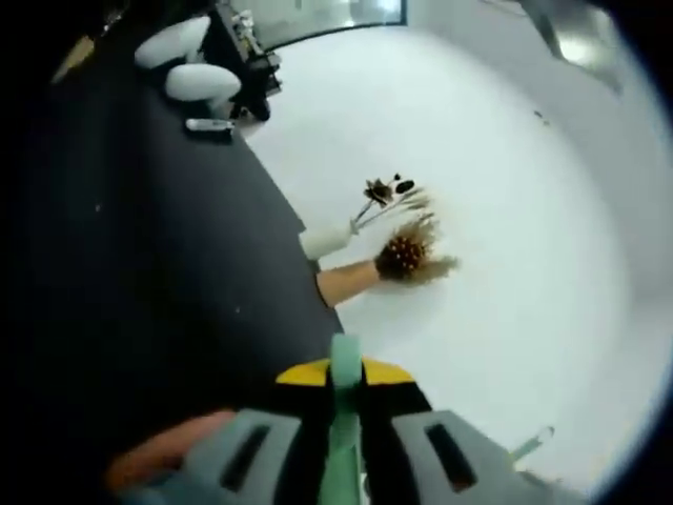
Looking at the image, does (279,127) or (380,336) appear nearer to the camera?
(380,336)

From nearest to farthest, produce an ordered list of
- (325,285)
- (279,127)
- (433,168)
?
(325,285) < (433,168) < (279,127)

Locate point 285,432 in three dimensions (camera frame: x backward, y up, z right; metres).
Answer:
(-0.047, -0.052, -0.018)

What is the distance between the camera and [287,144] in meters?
0.84

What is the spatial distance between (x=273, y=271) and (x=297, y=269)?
118 millimetres

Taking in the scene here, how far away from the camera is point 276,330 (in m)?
0.20

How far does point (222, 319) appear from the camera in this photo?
12.5 centimetres

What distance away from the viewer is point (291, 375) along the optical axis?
8.6 cm

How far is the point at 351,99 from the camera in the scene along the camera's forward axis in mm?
892

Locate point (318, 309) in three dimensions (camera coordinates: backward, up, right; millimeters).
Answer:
(-410, -104, -56)

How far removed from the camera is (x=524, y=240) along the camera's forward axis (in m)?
0.61

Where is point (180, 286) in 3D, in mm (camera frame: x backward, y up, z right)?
(-96, -18, -93)

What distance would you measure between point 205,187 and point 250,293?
0.10 metres

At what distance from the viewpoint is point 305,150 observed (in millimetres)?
820

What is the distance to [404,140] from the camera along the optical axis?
0.78 m

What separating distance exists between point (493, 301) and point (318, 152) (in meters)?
0.84

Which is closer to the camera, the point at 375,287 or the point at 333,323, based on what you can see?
the point at 333,323

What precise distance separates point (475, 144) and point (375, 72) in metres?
0.75

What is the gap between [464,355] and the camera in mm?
545

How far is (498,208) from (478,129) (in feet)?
1.40

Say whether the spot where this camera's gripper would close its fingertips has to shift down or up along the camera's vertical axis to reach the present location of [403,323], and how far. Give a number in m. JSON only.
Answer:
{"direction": "down", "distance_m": 0.147}

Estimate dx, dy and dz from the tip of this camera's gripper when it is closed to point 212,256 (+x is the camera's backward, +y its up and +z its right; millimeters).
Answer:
(-17, 50, -97)

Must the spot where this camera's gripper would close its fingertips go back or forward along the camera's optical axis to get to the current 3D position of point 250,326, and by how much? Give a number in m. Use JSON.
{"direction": "forward", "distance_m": 0.033}

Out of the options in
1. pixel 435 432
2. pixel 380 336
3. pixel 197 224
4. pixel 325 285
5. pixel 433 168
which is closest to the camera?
pixel 435 432

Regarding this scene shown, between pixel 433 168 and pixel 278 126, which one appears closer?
pixel 433 168

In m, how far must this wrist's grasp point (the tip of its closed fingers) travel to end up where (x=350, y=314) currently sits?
0.52

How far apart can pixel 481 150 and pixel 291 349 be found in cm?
96.8
